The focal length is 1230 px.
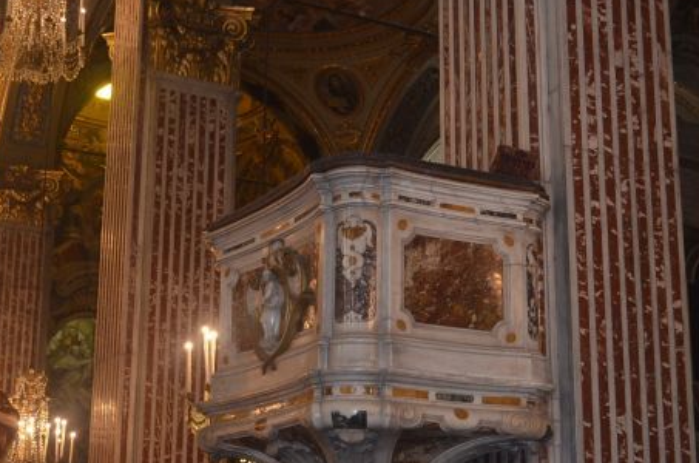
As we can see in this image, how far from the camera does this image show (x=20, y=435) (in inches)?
525

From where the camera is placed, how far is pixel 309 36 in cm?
1802

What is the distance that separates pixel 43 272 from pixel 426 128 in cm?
579

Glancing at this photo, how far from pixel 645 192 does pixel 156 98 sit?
5537 mm

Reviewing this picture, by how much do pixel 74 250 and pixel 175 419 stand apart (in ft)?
39.8

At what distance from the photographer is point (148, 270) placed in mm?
10337

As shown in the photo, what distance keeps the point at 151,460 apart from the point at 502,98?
474cm

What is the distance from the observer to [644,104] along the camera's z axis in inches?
259

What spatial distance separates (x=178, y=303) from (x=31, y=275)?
650 centimetres

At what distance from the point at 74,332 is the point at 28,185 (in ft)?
21.6

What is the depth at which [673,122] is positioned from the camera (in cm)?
663

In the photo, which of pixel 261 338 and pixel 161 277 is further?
pixel 161 277

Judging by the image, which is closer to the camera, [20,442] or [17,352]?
[20,442]

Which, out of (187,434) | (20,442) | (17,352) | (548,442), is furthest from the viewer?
(17,352)

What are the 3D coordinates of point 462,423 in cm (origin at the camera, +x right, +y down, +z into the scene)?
(51, 87, 553)

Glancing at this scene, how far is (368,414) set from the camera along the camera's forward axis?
5.37 metres

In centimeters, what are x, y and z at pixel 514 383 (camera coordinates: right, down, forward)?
(77, 71, 573)

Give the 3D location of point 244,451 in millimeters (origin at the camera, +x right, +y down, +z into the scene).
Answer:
(-545, 1143, 6349)

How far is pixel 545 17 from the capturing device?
6.57 meters

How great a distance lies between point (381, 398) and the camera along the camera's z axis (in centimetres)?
541

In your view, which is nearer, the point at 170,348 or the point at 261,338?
the point at 261,338

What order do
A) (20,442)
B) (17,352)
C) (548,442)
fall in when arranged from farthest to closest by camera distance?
(17,352)
(20,442)
(548,442)

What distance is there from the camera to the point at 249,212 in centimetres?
637
